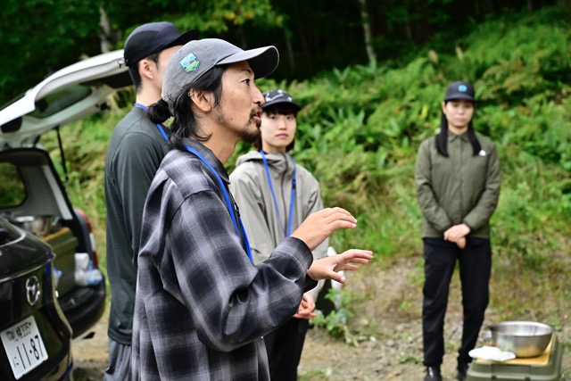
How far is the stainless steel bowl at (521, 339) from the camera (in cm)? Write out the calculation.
Edges: (489, 329), (554, 329)
Real size ≈ 39.7 cm
Size in pixels = 554 - 489 = 65 px
Focal length ≈ 820 px
Distance = focal length × real size / size in pixels = 820 × 39.7 / 65 = 500.8 cm
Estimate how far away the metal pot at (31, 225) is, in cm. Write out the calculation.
Edges: (14, 222), (54, 222)
Real size ≈ 30.6 cm
Size in pixels = 54 - 14 = 40 px
Distance = focal length × real size / size in pixels = 820 × 30.6 / 40 = 627.3 cm
